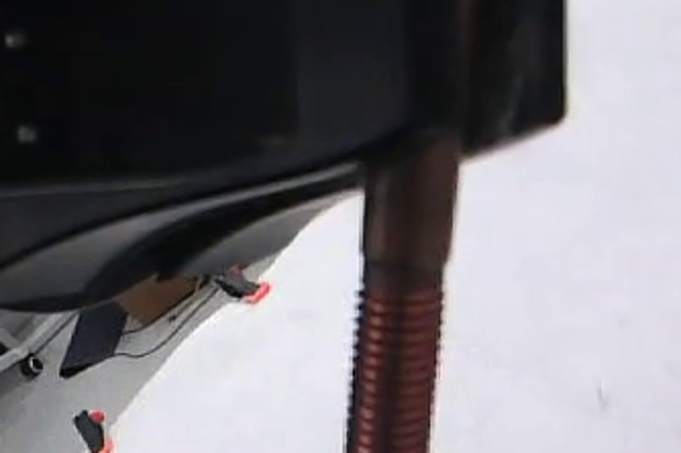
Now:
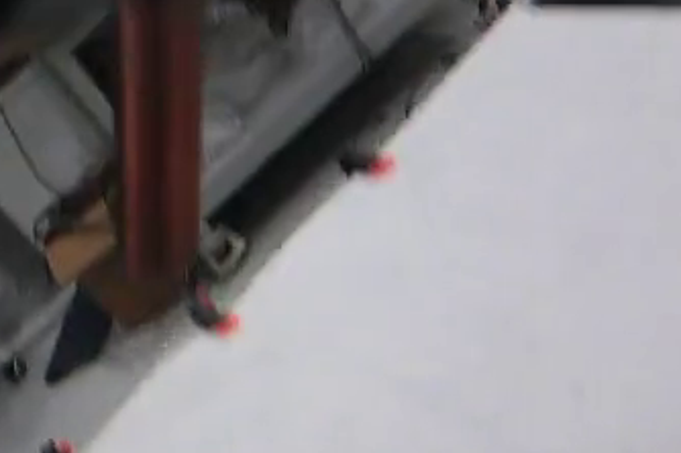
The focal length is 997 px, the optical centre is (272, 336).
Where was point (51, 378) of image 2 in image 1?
[67, 373]
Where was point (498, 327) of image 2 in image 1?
[537, 278]
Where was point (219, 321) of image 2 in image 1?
[252, 291]
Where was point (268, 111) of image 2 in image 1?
hidden
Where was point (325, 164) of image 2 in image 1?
hidden
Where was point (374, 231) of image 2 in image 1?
hidden
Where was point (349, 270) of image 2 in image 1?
hidden
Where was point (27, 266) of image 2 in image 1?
hidden
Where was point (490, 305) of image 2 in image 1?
[527, 257]
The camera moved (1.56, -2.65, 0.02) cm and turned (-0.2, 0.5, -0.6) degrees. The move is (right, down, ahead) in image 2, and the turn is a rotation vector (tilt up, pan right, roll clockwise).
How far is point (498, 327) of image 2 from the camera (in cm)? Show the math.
In image 1: (537, 278)
Lens distortion: small
With the camera's turn undone = (537, 278) rotated by (0.2, -0.5, 0.6) degrees = (528, 277)
Shift in y = 277 - 327 = -50 px
Pixels from centre = 277 - 336 = -59 px
Depth = (focal length · move down - pixels from centre · move ahead) / shift = (997 · (-2.65) - (-59) · 0.02) / (-50) = (-2642.05 - (-1.18)) / (-50) = -2640.87 / (-50) = 52.8 cm
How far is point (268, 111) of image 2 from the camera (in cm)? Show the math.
In image 1: hidden, so can't triangulate
Depth ≈ 259.6 cm
